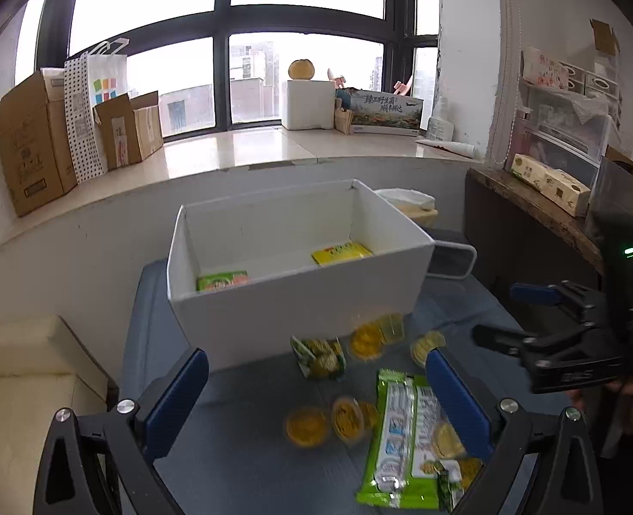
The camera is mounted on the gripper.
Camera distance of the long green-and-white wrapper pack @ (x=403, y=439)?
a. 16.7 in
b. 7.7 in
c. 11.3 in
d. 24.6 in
b. 7.7 in
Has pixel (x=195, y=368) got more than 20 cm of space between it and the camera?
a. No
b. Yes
a. No
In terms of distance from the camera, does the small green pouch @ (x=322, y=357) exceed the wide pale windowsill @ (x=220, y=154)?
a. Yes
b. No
b. No
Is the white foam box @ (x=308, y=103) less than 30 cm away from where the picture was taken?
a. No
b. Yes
a. No
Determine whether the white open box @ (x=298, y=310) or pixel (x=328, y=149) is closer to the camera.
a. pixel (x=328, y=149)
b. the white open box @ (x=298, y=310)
b. the white open box @ (x=298, y=310)
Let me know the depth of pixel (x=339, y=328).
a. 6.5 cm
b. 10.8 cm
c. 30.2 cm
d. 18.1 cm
c. 30.2 cm
